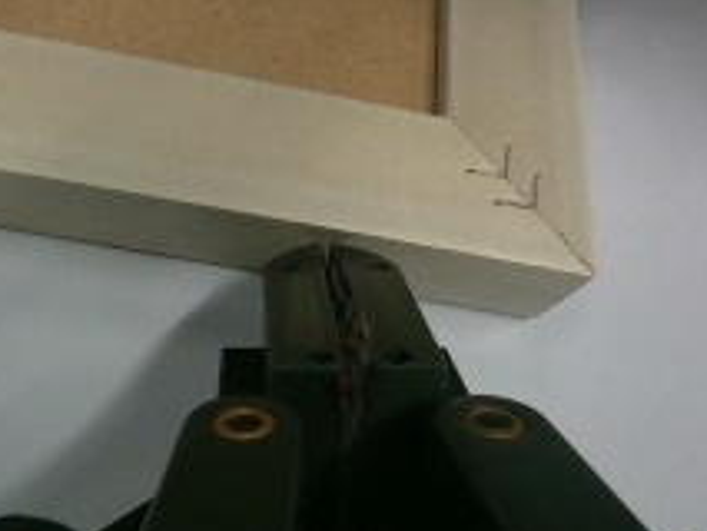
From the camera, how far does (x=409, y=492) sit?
0.08 m

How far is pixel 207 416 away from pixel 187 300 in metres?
0.07

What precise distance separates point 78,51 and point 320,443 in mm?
89

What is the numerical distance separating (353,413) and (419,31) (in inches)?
5.17

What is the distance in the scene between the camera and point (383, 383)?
3.14 inches

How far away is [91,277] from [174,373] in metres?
0.03

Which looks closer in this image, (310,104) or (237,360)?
(237,360)

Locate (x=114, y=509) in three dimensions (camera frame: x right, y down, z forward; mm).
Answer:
(-43, 44, 124)

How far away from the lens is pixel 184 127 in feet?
0.44

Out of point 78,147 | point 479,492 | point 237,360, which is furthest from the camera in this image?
point 78,147

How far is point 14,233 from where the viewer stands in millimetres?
140

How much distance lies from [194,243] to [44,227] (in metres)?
0.03

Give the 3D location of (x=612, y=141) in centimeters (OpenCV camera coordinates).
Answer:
(6.3, -3.1, 18.9)

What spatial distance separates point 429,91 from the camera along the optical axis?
17.8 centimetres

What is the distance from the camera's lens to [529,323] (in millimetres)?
162

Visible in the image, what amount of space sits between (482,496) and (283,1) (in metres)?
0.15

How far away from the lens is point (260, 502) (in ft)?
0.20

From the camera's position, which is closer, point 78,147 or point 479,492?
point 479,492

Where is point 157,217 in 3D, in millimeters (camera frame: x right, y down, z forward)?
(-37, -9, 133)

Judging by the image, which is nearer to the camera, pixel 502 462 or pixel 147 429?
pixel 502 462

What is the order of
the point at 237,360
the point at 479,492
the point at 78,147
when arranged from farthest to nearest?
the point at 78,147 > the point at 237,360 > the point at 479,492

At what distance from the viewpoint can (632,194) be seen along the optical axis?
0.602 ft

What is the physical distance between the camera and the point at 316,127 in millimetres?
142
